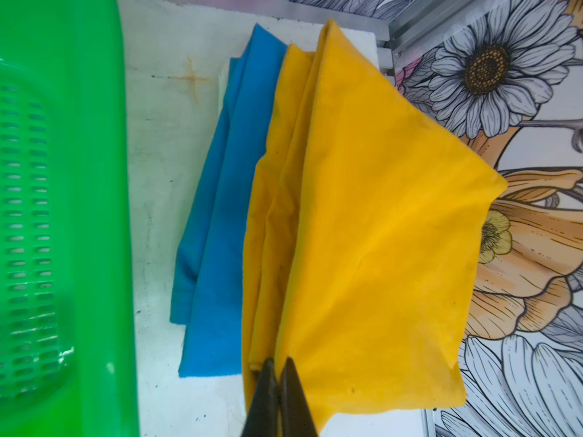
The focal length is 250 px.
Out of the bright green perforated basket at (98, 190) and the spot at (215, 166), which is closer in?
bright green perforated basket at (98, 190)
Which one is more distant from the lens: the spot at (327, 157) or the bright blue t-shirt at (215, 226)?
bright blue t-shirt at (215, 226)
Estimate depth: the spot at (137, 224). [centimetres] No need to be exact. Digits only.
16
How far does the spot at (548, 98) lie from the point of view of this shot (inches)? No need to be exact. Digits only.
9
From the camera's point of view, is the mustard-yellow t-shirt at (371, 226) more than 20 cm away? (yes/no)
No
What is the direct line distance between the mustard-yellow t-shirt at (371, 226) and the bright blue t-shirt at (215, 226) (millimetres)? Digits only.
90
